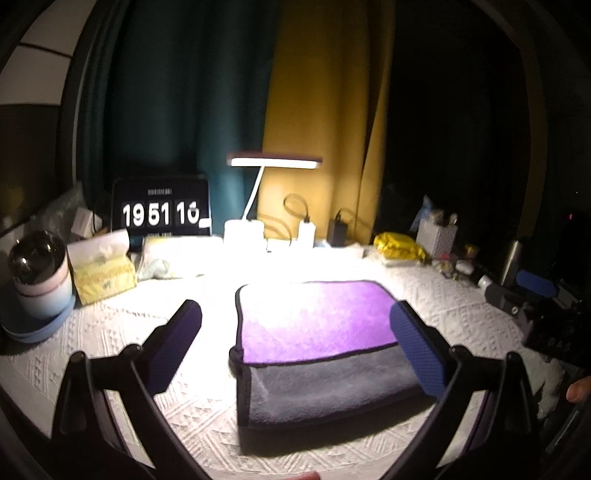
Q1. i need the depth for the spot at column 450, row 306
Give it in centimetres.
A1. 39.8 cm.

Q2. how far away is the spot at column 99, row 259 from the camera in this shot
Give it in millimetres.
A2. 281 mm.

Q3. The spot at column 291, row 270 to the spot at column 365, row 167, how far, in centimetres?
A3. 32.8 cm.

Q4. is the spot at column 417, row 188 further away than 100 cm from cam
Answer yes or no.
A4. No.

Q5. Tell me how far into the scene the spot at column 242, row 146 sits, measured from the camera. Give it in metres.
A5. 0.507 m.

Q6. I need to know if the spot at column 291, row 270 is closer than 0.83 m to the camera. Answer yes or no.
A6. Yes.

